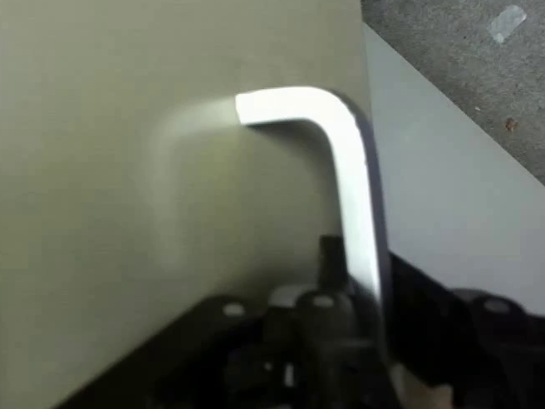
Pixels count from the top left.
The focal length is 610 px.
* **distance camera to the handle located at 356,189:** 155 millimeters
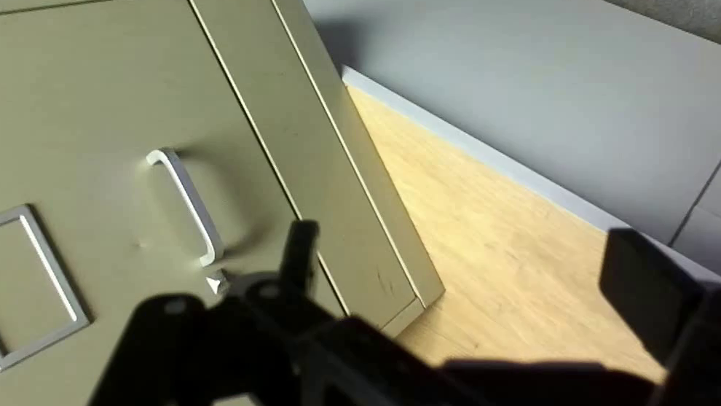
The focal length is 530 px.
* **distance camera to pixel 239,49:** 484 millimeters
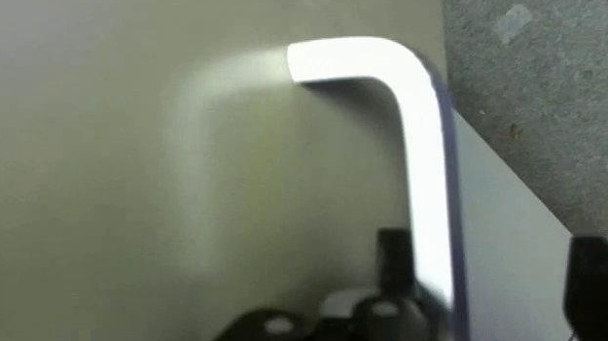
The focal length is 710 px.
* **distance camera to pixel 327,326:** 129 millimeters
